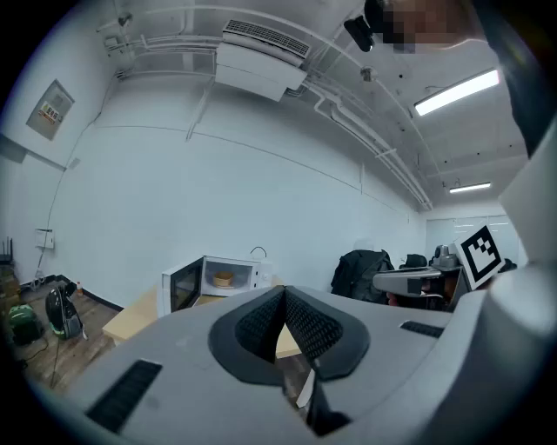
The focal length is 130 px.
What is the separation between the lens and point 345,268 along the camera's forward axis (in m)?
0.934

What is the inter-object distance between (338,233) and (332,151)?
1.231 meters

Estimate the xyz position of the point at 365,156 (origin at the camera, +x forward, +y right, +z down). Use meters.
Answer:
(2.147, 1.655, -1.294)

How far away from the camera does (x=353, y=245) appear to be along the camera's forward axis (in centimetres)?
187.7

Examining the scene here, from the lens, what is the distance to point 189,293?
482 millimetres

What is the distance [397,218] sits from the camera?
2.595m

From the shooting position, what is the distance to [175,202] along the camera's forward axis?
1016 mm

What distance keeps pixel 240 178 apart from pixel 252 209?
336mm

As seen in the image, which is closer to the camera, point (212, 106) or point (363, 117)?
point (212, 106)

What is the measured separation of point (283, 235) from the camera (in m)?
1.423

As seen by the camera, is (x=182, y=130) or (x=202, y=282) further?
(x=182, y=130)

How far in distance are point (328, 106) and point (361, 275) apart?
1.988 metres

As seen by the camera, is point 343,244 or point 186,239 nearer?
point 186,239

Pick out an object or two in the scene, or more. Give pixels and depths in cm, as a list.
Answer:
- open microwave (218,281): 73.5 cm

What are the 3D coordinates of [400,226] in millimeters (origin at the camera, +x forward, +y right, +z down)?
(2684, 3100, 112)

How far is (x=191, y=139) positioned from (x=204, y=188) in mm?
564

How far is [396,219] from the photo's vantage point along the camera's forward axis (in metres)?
2.569

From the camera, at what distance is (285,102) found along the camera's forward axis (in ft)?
4.926
